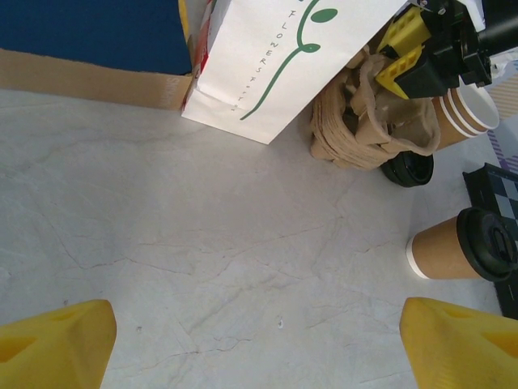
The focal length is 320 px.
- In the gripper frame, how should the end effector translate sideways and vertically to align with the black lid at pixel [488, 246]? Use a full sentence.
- In the gripper frame, pointing the fingers straight at the black lid at pixel [488, 246] calls for a shift of 260mm to the right and 133mm down.
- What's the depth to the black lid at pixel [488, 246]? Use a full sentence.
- The distance between the camera and the black lid at pixel [488, 246] comes out to 350mm.
